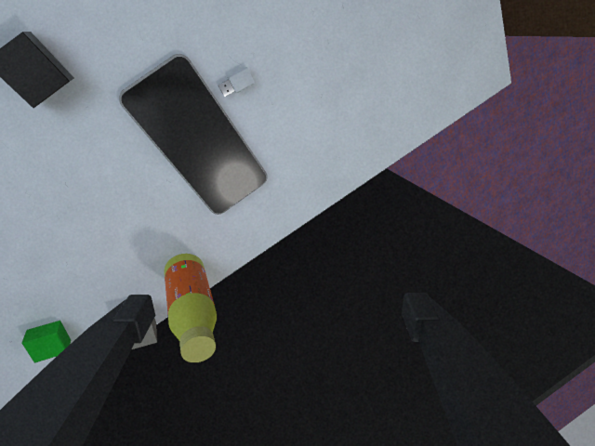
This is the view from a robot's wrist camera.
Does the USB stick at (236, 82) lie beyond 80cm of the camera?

nope

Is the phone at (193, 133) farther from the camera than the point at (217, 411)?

nope

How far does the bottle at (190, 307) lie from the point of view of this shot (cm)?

34.9

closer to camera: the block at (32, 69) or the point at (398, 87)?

block at (32, 69)

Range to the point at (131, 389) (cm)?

92.1

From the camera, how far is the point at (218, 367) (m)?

0.844

